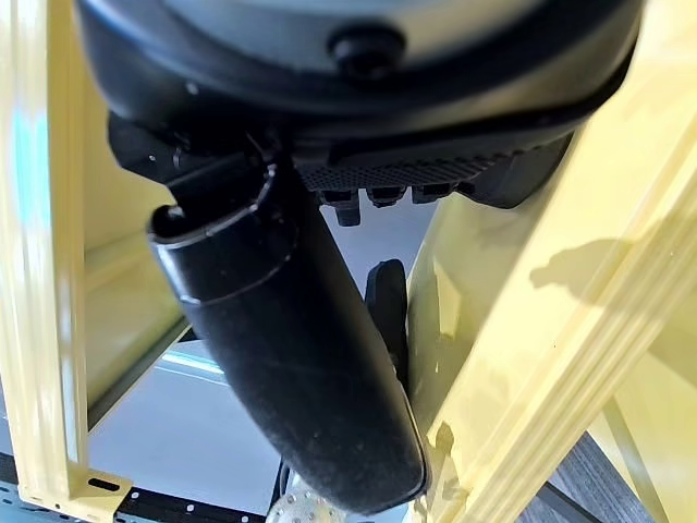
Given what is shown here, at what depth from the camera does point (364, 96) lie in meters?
0.052

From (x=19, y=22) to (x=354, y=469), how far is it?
0.277 meters

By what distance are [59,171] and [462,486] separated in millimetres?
397

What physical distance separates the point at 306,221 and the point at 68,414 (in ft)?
1.170

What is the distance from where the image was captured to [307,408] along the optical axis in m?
0.075

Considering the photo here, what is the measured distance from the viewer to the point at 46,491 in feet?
1.058

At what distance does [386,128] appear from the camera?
5.8 centimetres

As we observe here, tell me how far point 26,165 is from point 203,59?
0.243 metres

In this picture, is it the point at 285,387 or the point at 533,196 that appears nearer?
the point at 285,387

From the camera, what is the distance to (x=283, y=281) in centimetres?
6.4

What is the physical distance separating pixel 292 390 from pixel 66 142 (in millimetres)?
240

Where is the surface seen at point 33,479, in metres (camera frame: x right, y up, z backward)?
(-0.309, -0.205, -0.316)

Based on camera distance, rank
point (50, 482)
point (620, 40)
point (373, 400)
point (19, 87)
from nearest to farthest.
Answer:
point (620, 40) < point (373, 400) < point (19, 87) < point (50, 482)

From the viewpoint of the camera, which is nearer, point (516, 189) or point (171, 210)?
point (171, 210)

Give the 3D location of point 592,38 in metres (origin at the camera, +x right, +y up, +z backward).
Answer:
(0.039, 0.037, -0.052)

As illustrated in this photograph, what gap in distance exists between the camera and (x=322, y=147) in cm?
6.2

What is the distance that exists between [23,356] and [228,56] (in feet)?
1.114

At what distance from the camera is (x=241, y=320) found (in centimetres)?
6.5

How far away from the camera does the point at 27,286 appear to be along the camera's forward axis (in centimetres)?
23.8

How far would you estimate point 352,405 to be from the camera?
7.8 cm

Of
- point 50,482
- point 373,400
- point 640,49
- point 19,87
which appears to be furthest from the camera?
point 50,482

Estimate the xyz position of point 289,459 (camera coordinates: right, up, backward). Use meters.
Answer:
(-0.015, -0.048, -0.084)

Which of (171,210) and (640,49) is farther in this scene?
(640,49)
